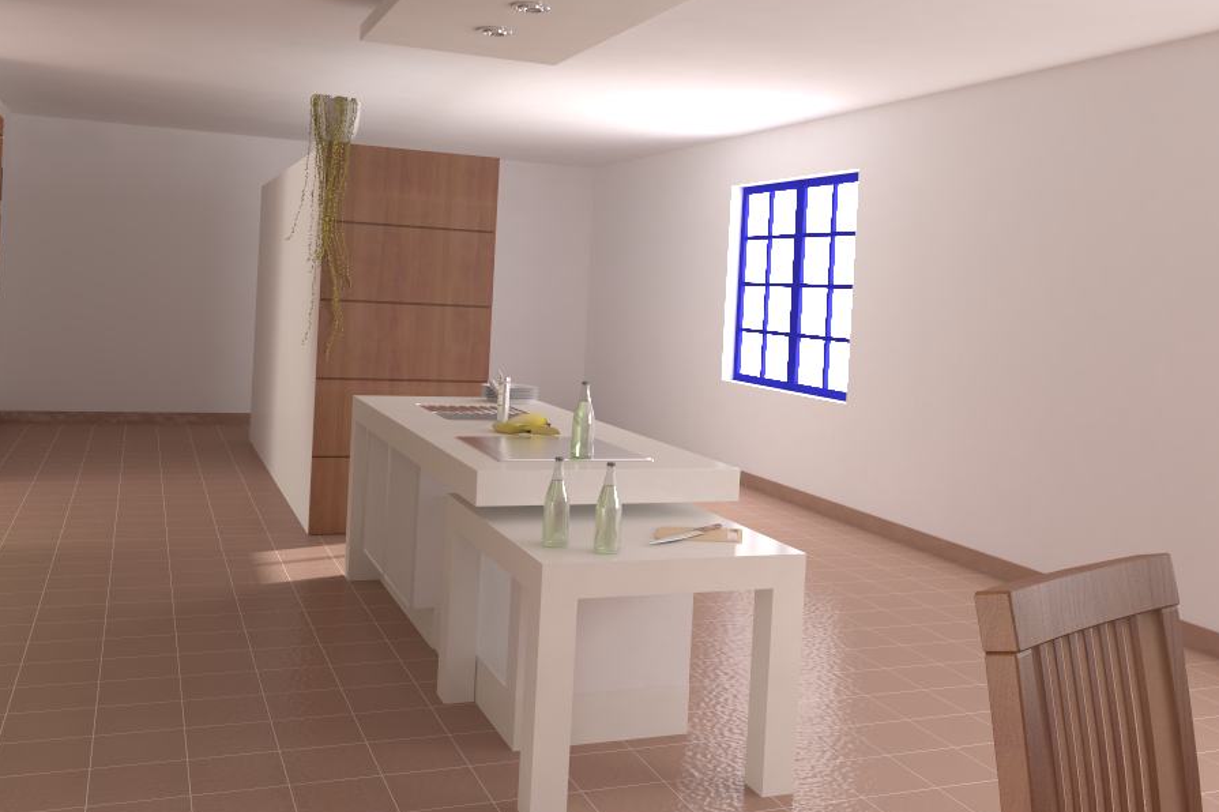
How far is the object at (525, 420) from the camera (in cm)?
429.3
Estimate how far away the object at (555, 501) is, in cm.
316.4
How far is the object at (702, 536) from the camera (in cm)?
339.9
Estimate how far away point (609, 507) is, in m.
3.08
